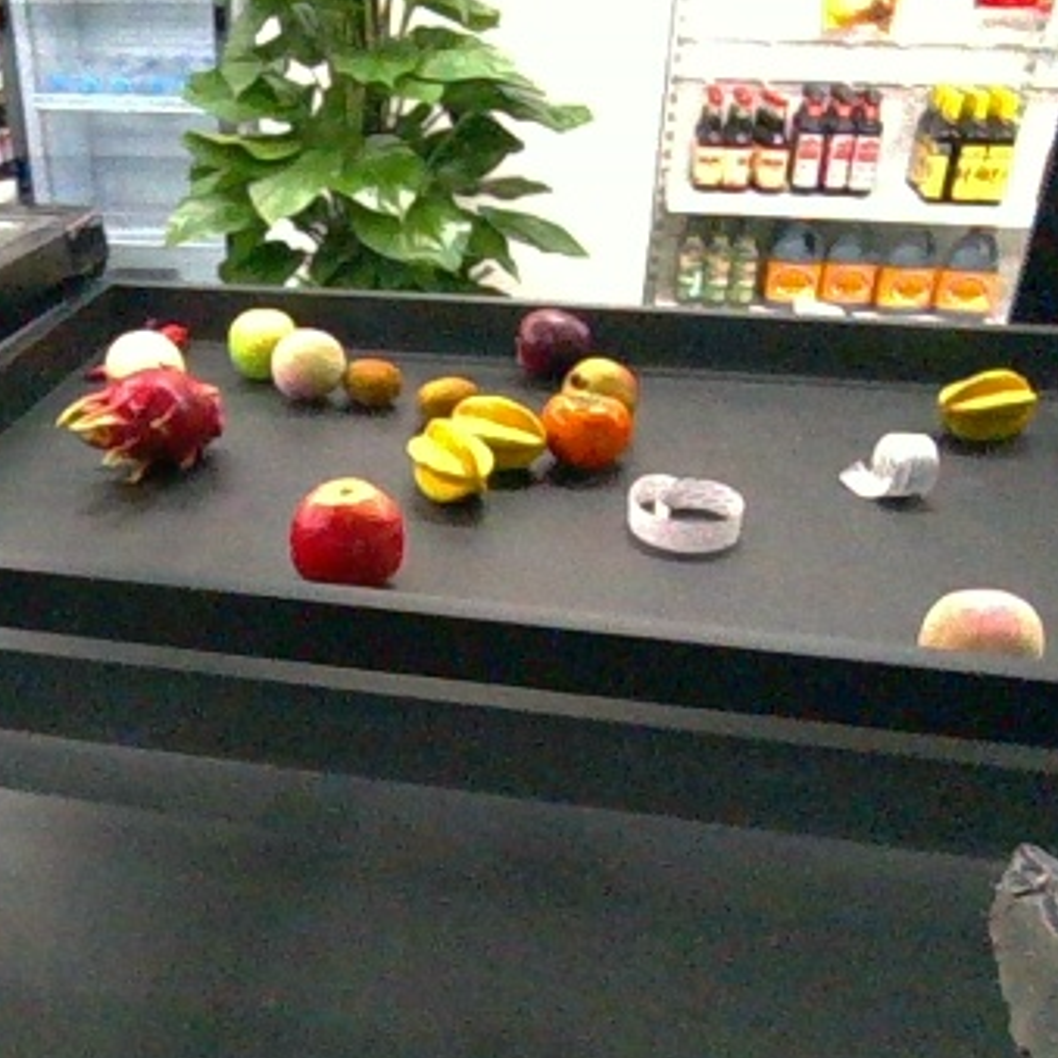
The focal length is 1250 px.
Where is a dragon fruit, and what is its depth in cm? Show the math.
Location: (148, 419)
Edges: (109, 464), (178, 372)
Size in pixels = √((178 − 109)² + (464 − 372)²) = 115 px
True size ≈ 11.3 cm
Depth = focal length × true size ÷ size in pixels = 1250 × 11.3 ÷ 115 = 122.8 cm
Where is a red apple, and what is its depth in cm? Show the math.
Location: (347, 535)
Edges: (291, 532), (404, 532)
Size in pixels = 404 − 291 = 113 px
True size ≈ 9.1 cm
Depth = focal length × true size ÷ size in pixels = 1250 × 9.1 ÷ 113 = 100.7 cm
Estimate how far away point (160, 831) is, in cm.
77.6
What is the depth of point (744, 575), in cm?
102.5
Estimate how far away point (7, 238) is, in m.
1.489
